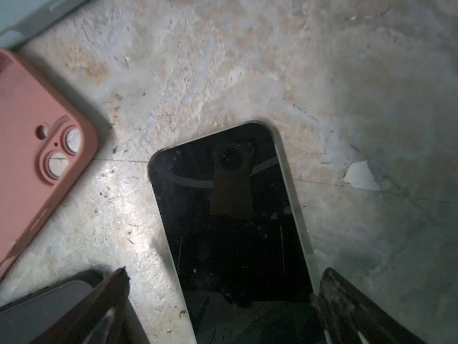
- Cutting a strip off one side of this photo to lose the small white scrap at (x=359, y=177) but keep the cracked phone at (x=229, y=207), which side should I cut, right or left?
- Right.
- If you average the pixel positions of the small white scrap at (x=359, y=177) and the cracked phone at (x=229, y=207), is the result to the left or right of the cracked phone at (x=229, y=207)?
- Right.
